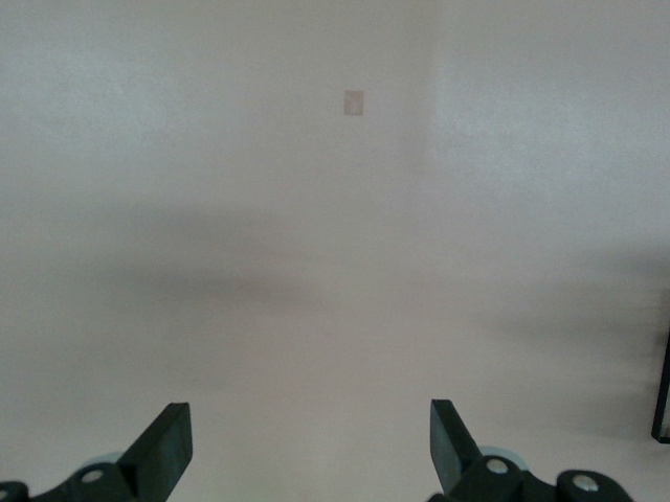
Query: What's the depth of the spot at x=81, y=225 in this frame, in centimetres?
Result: Estimated at 54.6 cm.
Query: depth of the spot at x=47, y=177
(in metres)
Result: Looks like 0.534 m.
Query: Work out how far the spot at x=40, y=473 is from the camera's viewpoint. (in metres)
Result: Estimated at 0.629 m.
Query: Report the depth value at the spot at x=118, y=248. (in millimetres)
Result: Looks like 551 mm.
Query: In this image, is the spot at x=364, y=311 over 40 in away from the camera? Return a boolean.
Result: false
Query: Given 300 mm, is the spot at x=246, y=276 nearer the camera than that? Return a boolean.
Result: false
